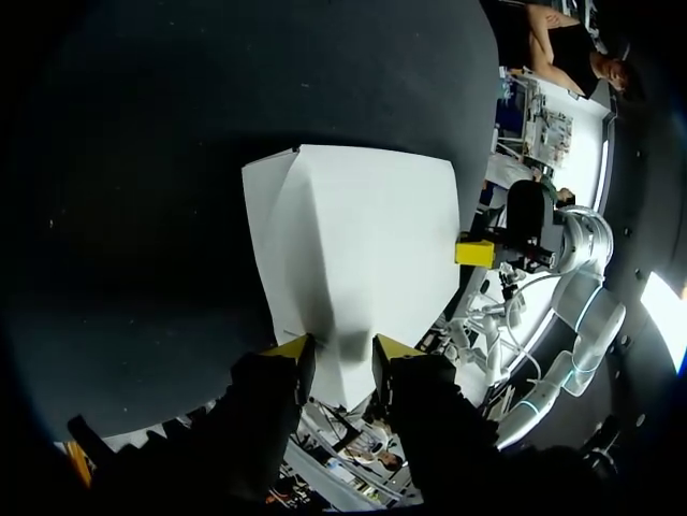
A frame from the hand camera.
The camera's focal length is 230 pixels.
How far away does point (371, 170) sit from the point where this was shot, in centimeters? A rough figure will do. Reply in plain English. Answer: The image puts point (371, 170) at a depth of 10 centimeters.
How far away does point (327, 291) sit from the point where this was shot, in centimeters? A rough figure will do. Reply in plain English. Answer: The image puts point (327, 291) at a depth of 9 centimeters.
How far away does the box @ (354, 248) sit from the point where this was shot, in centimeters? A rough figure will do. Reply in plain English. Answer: The image puts the box @ (354, 248) at a depth of 10 centimeters.
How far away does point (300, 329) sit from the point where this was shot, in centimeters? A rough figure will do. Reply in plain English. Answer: The image puts point (300, 329) at a depth of 11 centimeters.
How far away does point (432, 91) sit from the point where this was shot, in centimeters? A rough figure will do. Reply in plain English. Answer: The image puts point (432, 91) at a depth of 19 centimeters.
